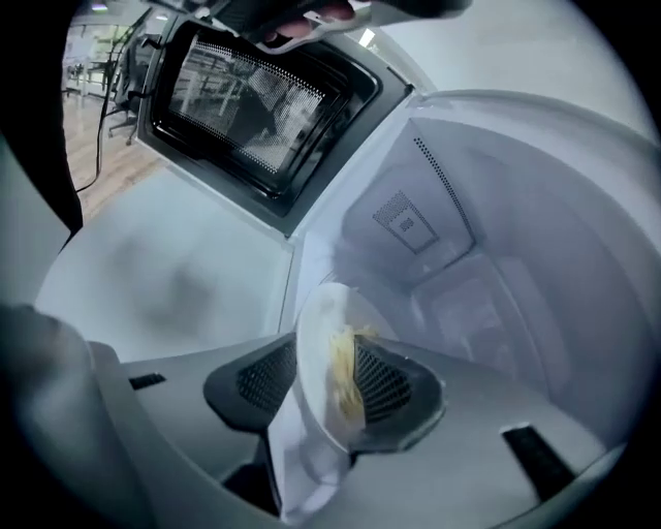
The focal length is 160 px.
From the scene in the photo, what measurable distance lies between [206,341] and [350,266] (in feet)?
0.670

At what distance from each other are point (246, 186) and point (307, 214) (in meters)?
0.092

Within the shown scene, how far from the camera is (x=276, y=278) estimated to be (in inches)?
7.81

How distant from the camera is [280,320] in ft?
0.548

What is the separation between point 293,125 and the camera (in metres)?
0.141

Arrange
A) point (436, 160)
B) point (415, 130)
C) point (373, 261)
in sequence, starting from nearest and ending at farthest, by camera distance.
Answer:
point (415, 130) → point (436, 160) → point (373, 261)

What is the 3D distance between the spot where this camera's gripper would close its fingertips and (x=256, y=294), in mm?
100

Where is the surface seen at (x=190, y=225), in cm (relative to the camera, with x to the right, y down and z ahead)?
(-17.2, -4.4, 15.4)

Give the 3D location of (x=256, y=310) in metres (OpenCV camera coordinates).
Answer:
(-0.080, 0.054, 0.159)

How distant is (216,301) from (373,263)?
24.0 cm

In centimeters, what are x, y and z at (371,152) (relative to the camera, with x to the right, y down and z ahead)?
(4.3, -11.2, 13.8)

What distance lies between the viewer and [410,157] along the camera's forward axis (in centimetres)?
13.5

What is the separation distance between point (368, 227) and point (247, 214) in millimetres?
178

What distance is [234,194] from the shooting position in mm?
191

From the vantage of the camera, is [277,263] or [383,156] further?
[277,263]

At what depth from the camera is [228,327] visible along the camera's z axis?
0.132 meters

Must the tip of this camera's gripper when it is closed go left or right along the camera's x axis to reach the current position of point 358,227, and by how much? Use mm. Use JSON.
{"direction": "right", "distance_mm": 49}

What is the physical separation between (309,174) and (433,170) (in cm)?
14.7

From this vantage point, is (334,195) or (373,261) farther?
(373,261)

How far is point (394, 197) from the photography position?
0.601 ft

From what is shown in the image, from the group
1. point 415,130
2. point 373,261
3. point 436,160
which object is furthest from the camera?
point 373,261

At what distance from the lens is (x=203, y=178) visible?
0.571 ft

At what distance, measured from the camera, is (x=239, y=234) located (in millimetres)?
194

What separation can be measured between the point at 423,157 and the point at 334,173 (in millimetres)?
101

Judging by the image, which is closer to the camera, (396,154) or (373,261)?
(396,154)

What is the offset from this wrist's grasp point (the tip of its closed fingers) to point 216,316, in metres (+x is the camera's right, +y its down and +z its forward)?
(-0.104, 0.002, 0.023)
